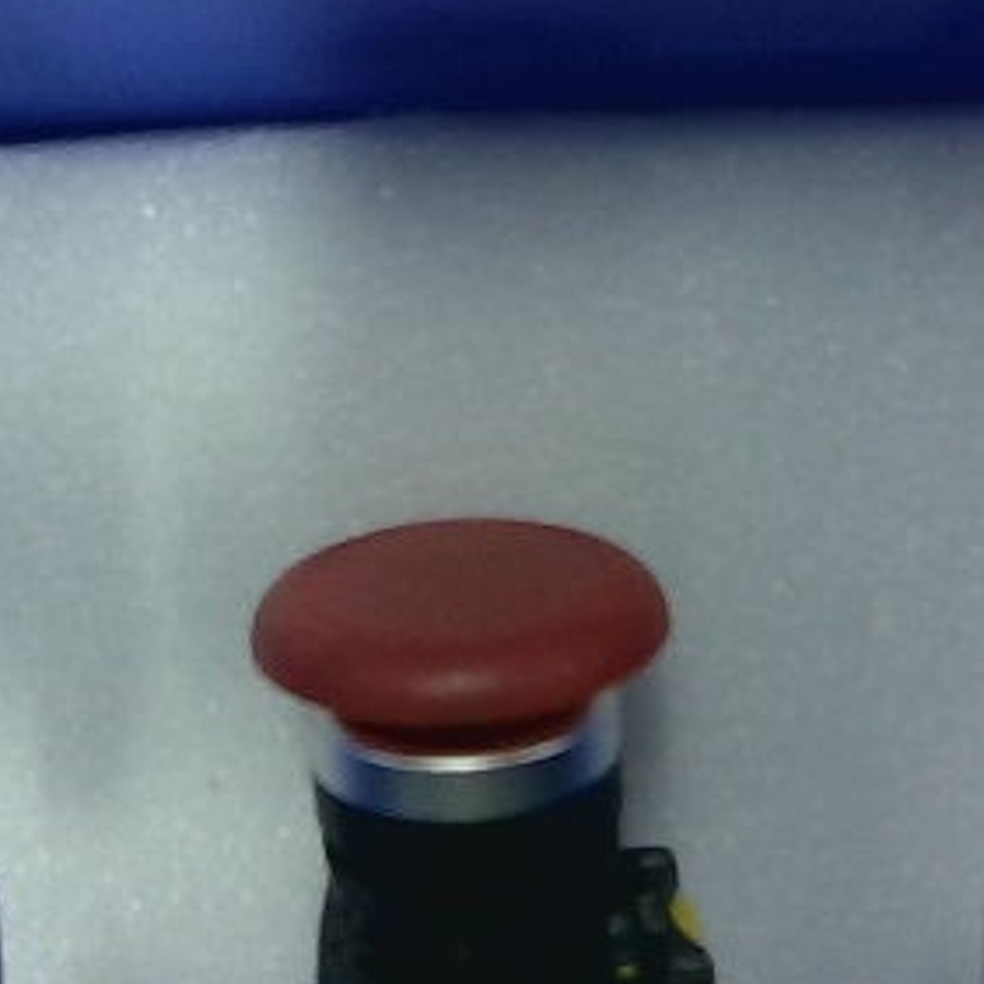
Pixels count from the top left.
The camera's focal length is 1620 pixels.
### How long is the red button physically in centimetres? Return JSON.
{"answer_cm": 3.7}

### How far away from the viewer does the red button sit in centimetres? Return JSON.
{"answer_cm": 14.0}

